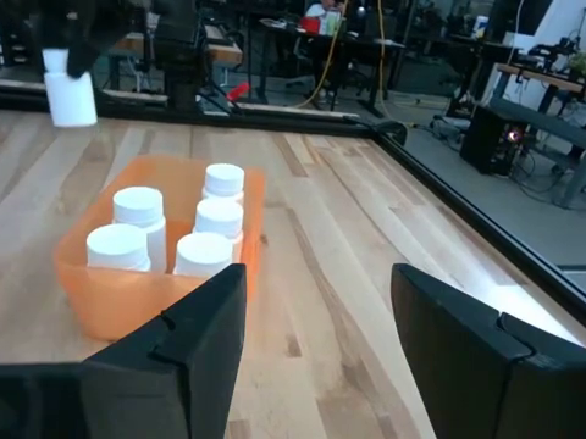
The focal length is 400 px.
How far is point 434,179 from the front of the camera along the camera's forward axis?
1.970ft

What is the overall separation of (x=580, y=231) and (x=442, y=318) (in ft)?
9.385

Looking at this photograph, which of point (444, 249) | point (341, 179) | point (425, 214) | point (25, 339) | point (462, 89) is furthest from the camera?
point (462, 89)

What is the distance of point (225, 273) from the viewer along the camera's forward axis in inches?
3.79

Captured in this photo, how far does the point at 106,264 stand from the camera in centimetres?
23.7

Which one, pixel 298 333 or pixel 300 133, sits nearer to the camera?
pixel 298 333

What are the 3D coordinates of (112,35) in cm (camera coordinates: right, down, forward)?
(-16.8, -17.2, 36.7)

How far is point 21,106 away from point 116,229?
53.3 cm

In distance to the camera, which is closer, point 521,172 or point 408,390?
point 408,390

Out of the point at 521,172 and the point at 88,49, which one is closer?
the point at 88,49

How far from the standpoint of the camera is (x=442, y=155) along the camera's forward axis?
10.665 ft

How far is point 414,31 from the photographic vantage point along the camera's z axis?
3854 mm

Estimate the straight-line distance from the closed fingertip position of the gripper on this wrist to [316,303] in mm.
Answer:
234

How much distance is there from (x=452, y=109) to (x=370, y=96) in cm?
80.1

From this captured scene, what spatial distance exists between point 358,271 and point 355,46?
3.506 meters

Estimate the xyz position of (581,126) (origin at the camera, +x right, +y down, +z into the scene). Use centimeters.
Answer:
(206.2, -66.7, 281.2)

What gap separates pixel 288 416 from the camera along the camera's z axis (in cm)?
24.1

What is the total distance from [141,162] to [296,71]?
357.7cm

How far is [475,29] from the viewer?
3.607 meters

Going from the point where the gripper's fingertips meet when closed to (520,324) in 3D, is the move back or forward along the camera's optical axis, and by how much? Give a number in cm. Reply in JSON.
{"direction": "back", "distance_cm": 3.8}

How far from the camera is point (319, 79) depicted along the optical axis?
3614mm

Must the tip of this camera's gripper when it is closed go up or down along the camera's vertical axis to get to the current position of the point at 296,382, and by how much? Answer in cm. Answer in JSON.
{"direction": "down", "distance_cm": 9.0}

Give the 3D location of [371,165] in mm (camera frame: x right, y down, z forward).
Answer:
(130, -90, 658)

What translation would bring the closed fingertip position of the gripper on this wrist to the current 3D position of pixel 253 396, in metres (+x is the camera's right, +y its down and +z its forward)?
(-0.035, 0.093, 0.139)

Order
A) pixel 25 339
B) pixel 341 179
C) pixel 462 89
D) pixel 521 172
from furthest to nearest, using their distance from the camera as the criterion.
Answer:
pixel 462 89, pixel 521 172, pixel 341 179, pixel 25 339

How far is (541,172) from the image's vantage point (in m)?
3.240

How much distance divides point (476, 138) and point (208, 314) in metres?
3.417
